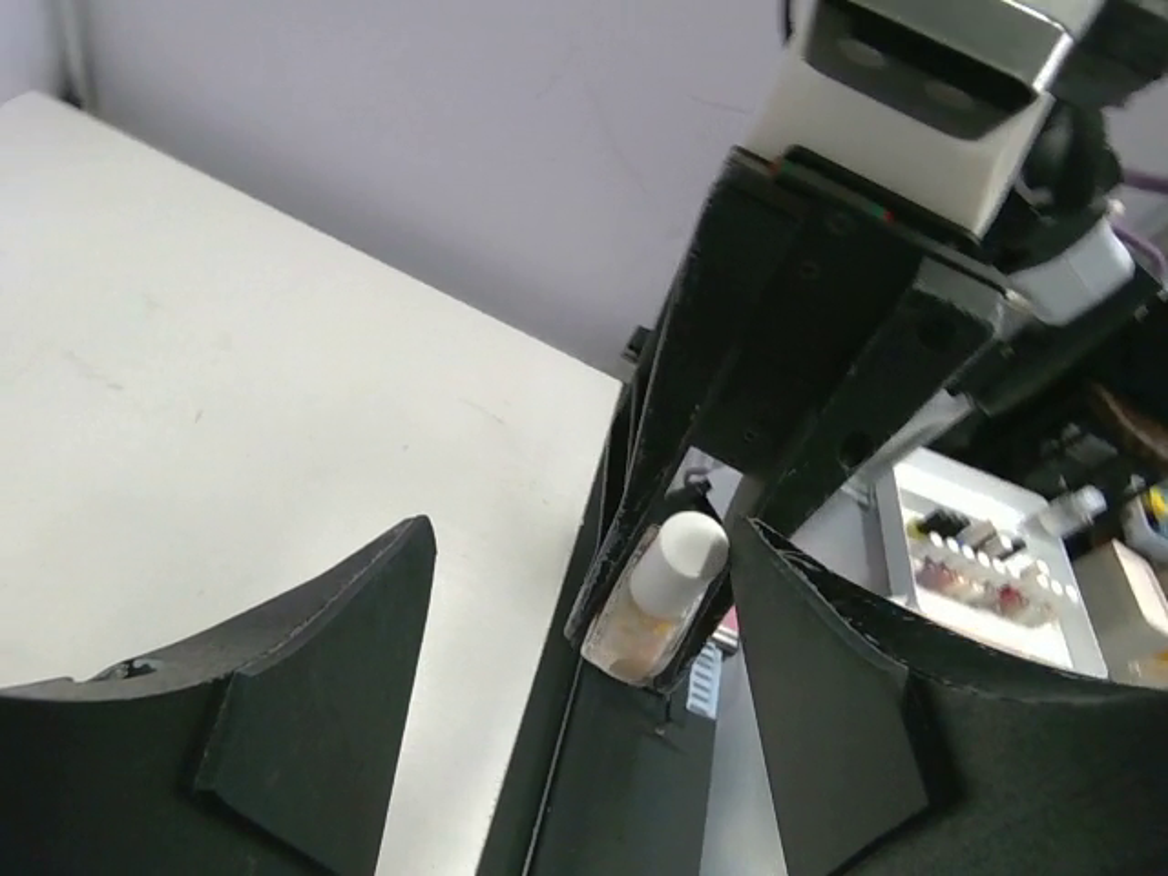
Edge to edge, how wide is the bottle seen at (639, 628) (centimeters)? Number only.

1.9

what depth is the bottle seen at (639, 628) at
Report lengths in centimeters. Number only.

17.8

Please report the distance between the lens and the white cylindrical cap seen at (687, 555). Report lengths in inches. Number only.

6.4

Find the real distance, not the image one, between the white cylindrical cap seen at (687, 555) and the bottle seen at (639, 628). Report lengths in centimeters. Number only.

2.8

